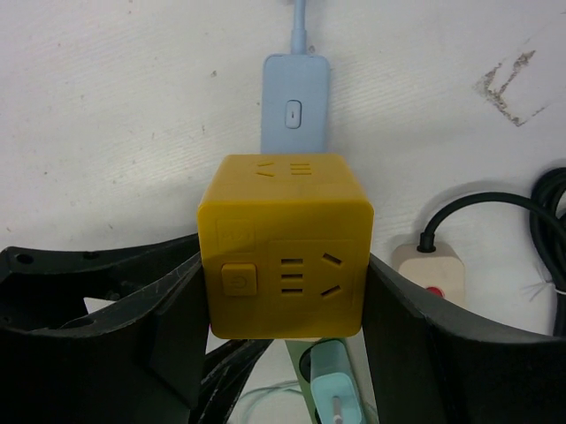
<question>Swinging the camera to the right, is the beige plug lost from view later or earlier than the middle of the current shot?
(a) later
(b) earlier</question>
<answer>(a)</answer>
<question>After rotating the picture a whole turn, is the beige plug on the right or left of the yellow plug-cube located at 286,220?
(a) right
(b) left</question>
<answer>(a)</answer>
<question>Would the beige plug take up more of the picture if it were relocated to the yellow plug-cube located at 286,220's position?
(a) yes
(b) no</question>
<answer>(a)</answer>
